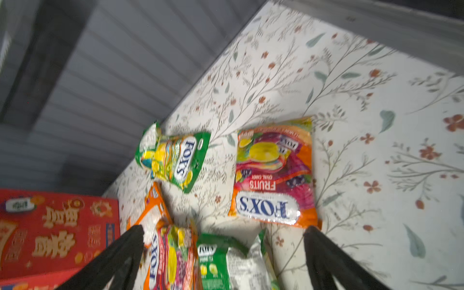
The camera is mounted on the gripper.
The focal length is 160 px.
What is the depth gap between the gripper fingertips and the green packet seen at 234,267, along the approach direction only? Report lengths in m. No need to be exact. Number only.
0.06
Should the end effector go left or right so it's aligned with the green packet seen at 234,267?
right
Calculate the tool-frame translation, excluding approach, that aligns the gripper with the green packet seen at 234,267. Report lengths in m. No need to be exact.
right by 0.01, down by 0.14
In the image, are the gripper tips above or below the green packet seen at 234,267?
above
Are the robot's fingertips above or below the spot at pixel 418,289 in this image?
above
